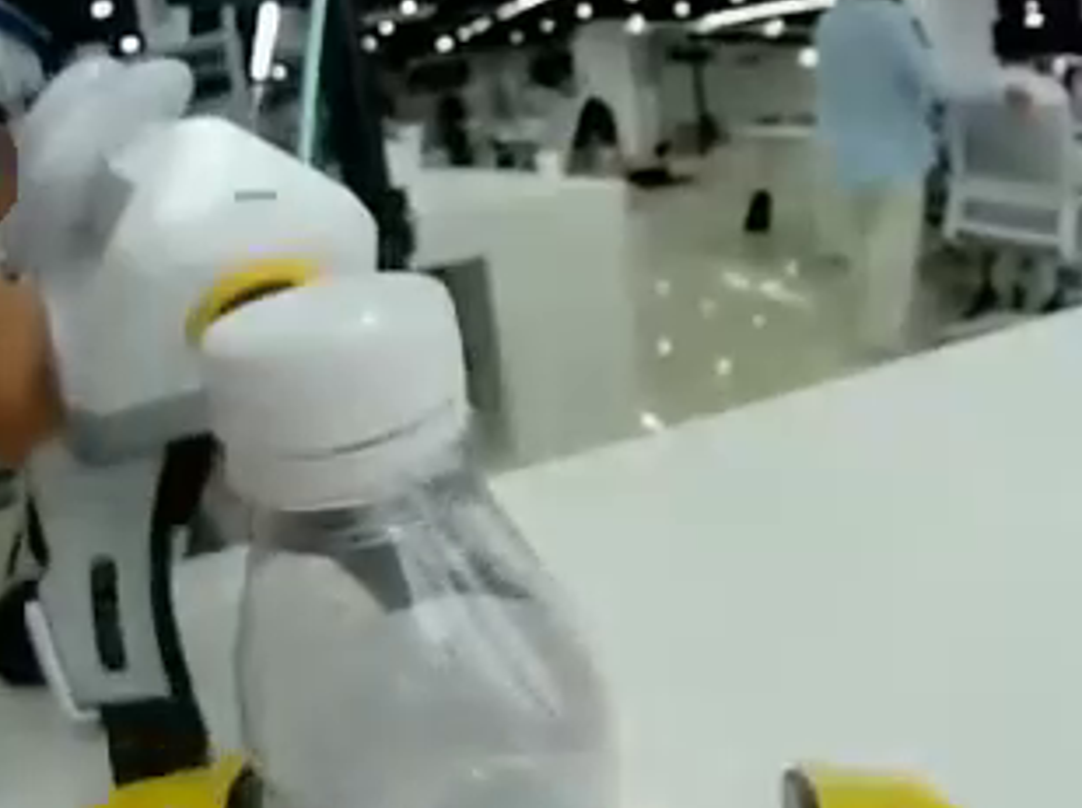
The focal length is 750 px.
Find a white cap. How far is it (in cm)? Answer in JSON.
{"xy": [334, 379], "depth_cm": 8.0}
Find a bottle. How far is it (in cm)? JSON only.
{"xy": [418, 687], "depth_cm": 8.9}
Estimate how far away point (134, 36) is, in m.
3.594
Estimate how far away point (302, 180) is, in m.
0.133
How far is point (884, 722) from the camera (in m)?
0.220
